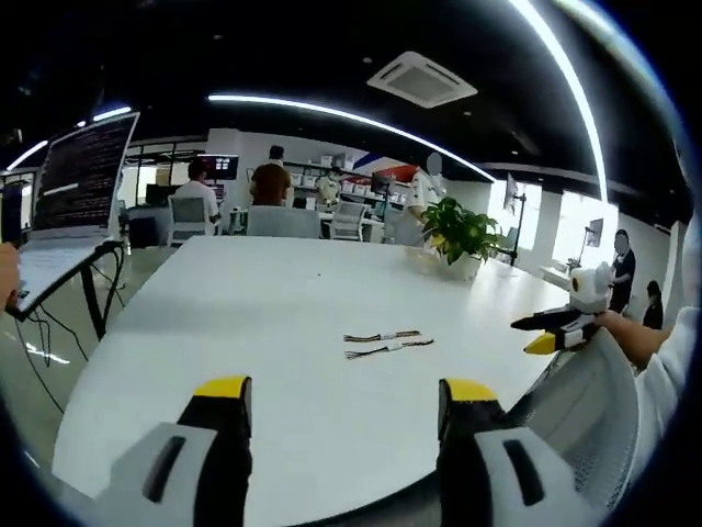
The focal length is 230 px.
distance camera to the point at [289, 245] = 1052 millimetres
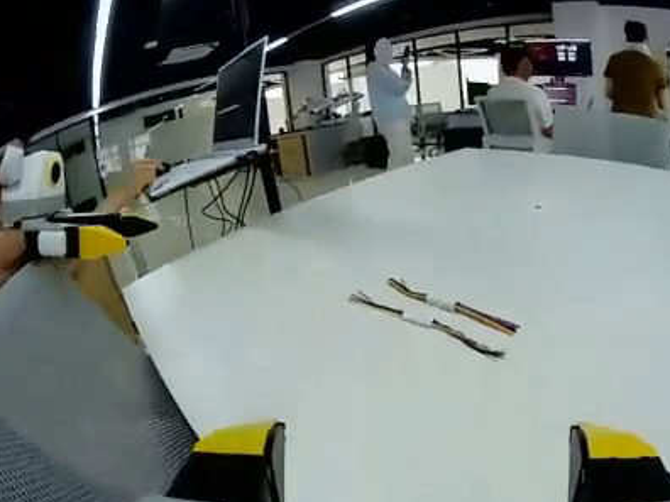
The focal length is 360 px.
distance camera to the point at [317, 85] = 6192 millimetres
